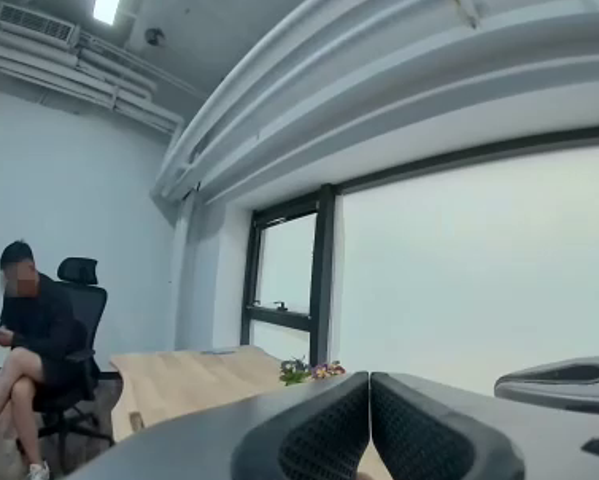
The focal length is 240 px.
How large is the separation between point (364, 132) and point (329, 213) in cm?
57.3

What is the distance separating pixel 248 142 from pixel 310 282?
105.1 centimetres

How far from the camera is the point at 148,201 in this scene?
258.4 cm

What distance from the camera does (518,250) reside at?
0.72 m

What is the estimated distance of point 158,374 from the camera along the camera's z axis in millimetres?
824

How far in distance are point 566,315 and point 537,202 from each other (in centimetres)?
48.8

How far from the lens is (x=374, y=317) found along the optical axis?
1.20 meters

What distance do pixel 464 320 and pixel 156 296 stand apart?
2.85 meters

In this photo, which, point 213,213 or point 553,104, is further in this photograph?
point 213,213

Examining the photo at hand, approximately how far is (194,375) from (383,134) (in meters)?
1.25

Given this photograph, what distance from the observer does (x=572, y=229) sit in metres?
0.55

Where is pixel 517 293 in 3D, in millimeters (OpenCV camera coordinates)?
(857, 207, 690)

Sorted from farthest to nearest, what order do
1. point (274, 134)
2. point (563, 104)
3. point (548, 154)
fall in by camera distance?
point (274, 134) → point (548, 154) → point (563, 104)

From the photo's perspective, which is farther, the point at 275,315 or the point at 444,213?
the point at 275,315

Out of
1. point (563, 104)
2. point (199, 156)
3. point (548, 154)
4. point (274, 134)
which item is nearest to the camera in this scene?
point (563, 104)

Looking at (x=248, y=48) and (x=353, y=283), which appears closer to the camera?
(x=353, y=283)

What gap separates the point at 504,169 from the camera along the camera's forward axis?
814 mm

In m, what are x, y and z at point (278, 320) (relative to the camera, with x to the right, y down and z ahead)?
(-0.162, 0.571, 1.697)

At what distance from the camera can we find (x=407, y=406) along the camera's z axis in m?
0.06

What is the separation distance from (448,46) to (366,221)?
0.96 meters

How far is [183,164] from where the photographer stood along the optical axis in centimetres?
230.7

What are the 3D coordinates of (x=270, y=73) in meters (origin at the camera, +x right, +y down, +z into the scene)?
(-0.176, -0.821, 1.108)

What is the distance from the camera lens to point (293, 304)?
5.572ft
